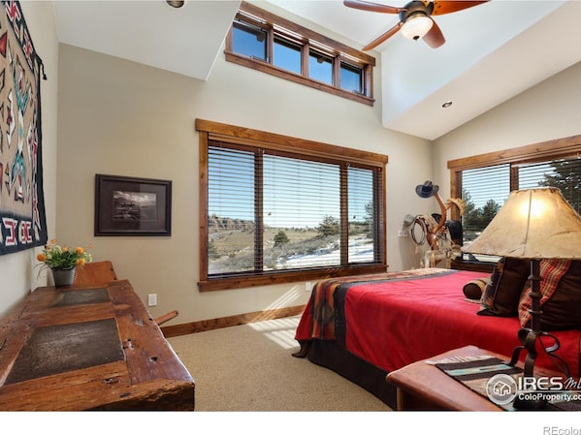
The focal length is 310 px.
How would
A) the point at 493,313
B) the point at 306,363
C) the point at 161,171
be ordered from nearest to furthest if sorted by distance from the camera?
the point at 493,313
the point at 306,363
the point at 161,171

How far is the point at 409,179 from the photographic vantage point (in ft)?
17.9

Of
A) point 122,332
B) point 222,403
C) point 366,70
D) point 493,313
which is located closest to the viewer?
point 122,332

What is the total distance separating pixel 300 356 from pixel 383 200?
3.16 metres

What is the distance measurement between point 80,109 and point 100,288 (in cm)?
195

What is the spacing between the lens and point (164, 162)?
336 cm

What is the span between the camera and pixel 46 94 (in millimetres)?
2331

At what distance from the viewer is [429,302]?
192 centimetres

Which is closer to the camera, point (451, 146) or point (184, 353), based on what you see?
point (184, 353)

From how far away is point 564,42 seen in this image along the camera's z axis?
368 cm

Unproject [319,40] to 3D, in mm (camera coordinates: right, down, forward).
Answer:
(426, -2589, 4533)

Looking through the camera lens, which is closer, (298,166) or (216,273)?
(216,273)

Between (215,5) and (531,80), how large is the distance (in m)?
4.35

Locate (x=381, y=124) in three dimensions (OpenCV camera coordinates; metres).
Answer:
(1.53, -1.56, 5.18)

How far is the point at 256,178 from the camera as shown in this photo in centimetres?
397

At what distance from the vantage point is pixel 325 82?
15.1 ft

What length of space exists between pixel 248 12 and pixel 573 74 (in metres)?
4.36

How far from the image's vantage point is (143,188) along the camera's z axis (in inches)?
128

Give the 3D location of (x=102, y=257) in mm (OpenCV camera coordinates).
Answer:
(-1823, 385, 3044)

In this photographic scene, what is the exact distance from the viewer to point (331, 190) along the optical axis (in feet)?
15.3

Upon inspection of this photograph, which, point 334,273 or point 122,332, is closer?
point 122,332

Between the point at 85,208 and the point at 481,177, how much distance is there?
5.55 metres

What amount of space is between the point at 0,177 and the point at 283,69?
3.67 meters
